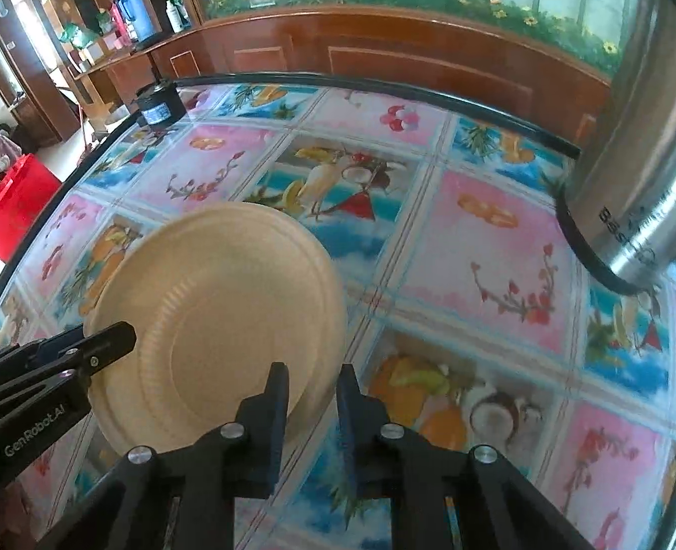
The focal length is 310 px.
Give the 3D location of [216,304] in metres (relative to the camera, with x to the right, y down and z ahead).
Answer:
(-0.070, 0.017, 0.169)

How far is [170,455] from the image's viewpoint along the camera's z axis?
2.53 inches

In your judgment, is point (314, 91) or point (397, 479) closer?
point (397, 479)

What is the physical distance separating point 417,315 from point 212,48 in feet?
4.419

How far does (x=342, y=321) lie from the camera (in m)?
0.121

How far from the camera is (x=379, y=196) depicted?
9.18 inches

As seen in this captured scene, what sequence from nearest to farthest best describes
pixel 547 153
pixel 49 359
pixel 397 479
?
1. pixel 397 479
2. pixel 49 359
3. pixel 547 153

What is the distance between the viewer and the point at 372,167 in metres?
0.250

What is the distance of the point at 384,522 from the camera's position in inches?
4.89

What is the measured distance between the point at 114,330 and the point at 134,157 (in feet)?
0.948

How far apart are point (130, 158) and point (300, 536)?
427mm

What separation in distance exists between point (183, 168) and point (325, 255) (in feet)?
0.755

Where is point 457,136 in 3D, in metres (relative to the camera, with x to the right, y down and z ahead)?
(0.119, -0.136, 0.267)

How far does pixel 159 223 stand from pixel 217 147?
0.105 meters

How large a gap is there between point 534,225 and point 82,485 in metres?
0.404

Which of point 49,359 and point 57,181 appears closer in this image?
point 49,359

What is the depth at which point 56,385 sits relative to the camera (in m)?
0.072

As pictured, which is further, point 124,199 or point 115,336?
point 124,199

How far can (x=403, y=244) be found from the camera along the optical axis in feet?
0.687

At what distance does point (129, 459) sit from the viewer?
0.181 feet

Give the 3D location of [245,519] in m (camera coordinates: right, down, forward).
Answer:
(-0.049, 0.135, 0.127)

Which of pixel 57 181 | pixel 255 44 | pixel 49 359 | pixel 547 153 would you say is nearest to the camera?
pixel 49 359

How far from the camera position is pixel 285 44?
0.872 metres
